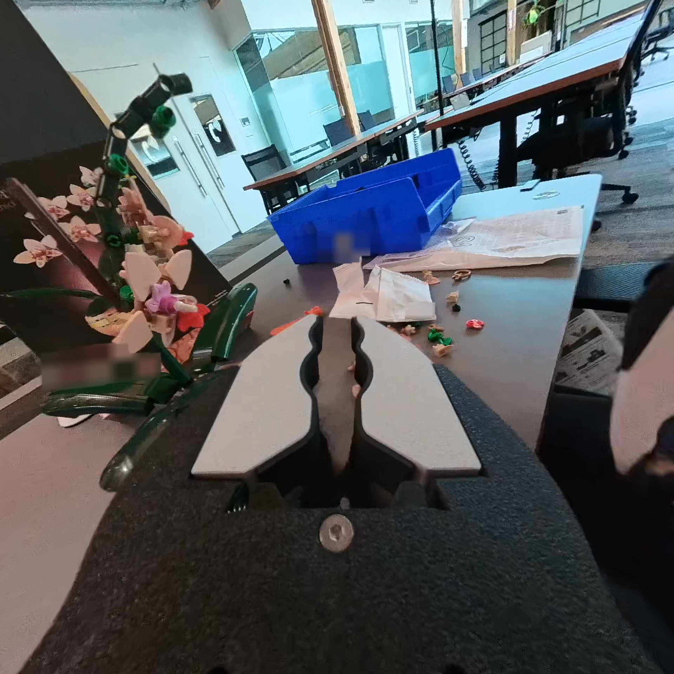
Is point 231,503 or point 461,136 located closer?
point 231,503

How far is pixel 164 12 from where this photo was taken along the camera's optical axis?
3.82 meters

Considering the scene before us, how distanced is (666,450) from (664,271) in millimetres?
93

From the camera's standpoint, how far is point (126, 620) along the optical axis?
4.1cm

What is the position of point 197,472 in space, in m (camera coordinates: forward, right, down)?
(0.064, -0.031, 0.031)

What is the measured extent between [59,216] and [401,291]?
0.37m

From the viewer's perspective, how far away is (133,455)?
0.444 feet

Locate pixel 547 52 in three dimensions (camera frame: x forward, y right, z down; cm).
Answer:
(473.6, 353.1, -477.1)

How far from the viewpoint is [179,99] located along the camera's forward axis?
4129 mm

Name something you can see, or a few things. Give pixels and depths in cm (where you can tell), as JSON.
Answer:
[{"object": "printed paper bag", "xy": [510, 237], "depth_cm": 37.6}, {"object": "blue bin", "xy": [364, 215]}, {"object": "lego orchid", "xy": [146, 277], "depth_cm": 11.5}]

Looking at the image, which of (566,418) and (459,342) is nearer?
(459,342)

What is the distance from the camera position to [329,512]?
5.3 centimetres

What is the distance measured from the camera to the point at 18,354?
328.4cm

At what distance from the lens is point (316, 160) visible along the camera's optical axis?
2.33m

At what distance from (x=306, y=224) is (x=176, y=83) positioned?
36.7 centimetres

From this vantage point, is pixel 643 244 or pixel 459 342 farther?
pixel 643 244

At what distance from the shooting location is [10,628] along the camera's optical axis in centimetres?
17.9

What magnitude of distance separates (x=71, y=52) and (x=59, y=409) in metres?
5.37
